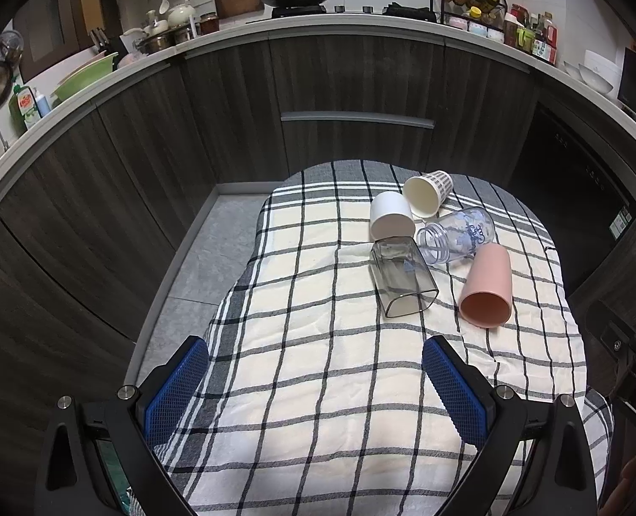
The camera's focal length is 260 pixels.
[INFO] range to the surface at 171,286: 0.926 meters
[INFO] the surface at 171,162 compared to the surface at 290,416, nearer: the surface at 290,416
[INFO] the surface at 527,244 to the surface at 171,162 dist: 1.116 meters
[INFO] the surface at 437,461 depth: 0.198 meters
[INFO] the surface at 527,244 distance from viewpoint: 0.376 meters
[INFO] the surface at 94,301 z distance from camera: 0.523 meters
